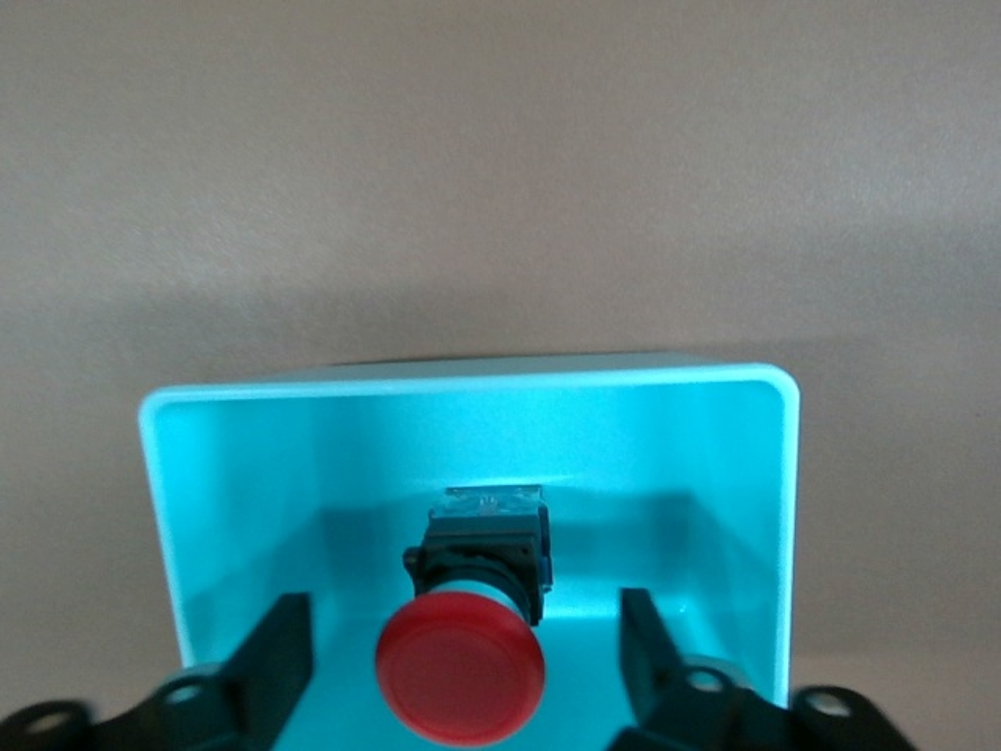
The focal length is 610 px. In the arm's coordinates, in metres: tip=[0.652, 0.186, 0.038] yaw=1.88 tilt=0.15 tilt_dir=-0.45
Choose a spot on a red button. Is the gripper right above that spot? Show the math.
Red button: at (460, 668)
Going straight down, the gripper lands at: (467, 611)
Gap right in the image: about 0.004 m
Gap up in the image: about 0.007 m (as if seen from straight overhead; perspective puts the point's pixel below the landing spot)
Image right, in the arm's axes = (cos(yaw), sin(yaw)) = (cos(1.88), sin(1.88)) = (-0.304, 0.953)
Image up, in the arm's axes = (-sin(yaw), cos(yaw)) = (-0.953, -0.304)
Move = gap right * image right + gap up * image up = 0.004 * (-0.304, 0.953) + 0.007 * (-0.953, -0.304) = (-0.008, 0.002) m
Target = tip + move = (0.652, 0.186) + (-0.008, 0.002) = (0.644, 0.188) m
Distance to move = sqrt((-0.008)^2 + 0.002^2) = 0.008 m
Lined up (within 0.02 m)? 0.008 < 0.02, so yes
